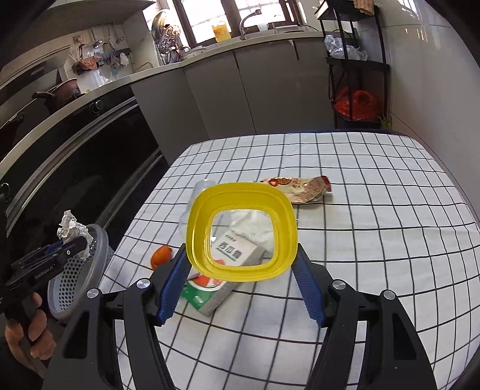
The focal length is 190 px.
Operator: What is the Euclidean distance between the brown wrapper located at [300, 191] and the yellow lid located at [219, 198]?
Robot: I'd say 175 millimeters.
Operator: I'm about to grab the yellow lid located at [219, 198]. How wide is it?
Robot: Probably around 72 millimeters.
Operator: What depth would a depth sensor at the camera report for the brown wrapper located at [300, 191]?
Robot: Depth: 272 millimeters.
